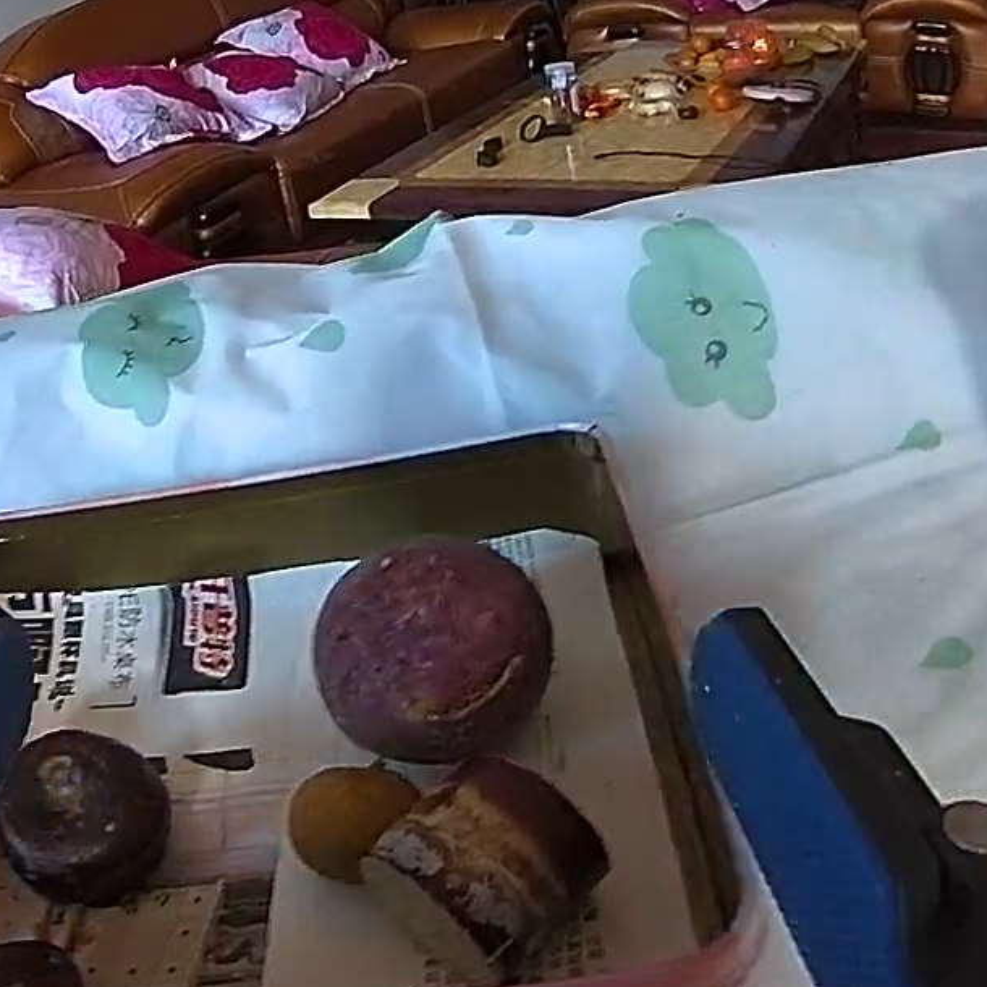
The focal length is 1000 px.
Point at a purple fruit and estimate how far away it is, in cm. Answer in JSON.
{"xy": [429, 649], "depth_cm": 18.3}
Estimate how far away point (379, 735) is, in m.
0.187
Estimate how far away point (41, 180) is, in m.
2.300
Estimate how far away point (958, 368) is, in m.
0.256
